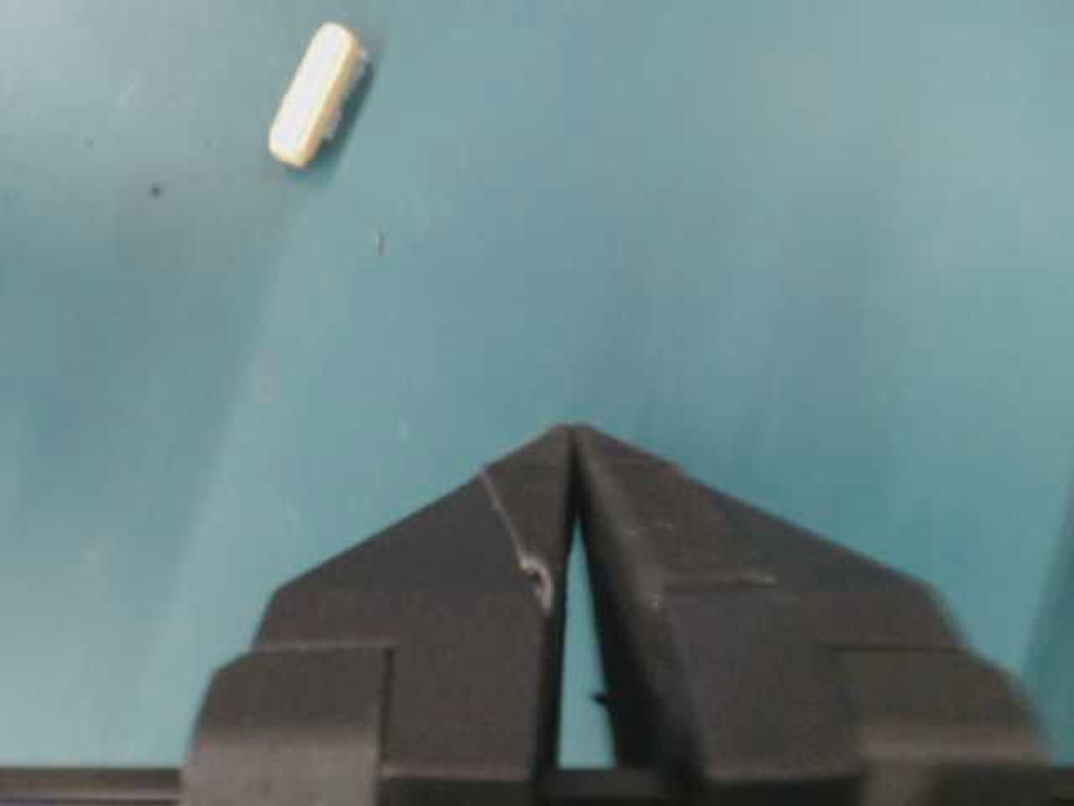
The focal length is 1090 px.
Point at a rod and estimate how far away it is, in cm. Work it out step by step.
Location: (316, 94)
Opposite edges: (289, 83), (343, 110)
Size in pixels = √((343 - 289)² + (110 - 83)²) = 60 px
True size ≈ 1.0 cm
Depth = focal length · true size / size in pixels = 1090 · 1.0 / 60 = 18.2 cm
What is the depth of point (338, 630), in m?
0.086
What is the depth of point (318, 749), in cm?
7.8
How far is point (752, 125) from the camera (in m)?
0.200
